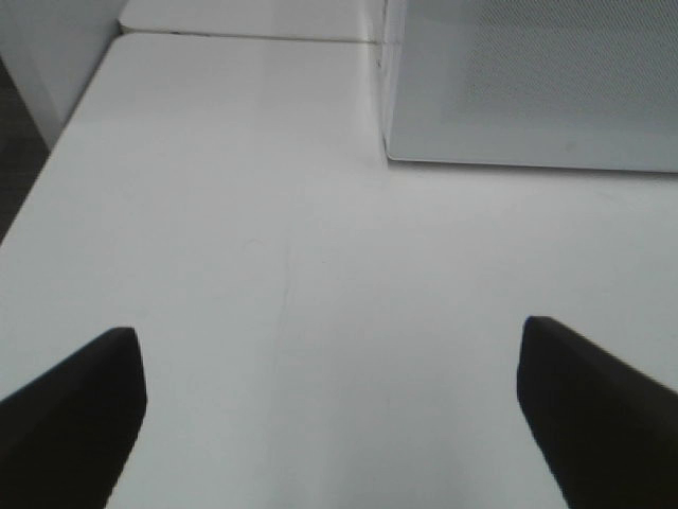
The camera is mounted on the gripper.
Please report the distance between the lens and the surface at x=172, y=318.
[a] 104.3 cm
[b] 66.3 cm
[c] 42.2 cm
c
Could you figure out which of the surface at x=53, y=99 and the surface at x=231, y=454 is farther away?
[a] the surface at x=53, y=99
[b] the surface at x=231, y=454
a
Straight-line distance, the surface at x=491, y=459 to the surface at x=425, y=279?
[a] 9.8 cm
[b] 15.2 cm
b
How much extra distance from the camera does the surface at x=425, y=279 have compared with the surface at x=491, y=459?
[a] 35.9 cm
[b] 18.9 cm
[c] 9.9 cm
c
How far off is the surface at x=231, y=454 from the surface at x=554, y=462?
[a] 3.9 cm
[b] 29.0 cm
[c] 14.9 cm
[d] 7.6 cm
b
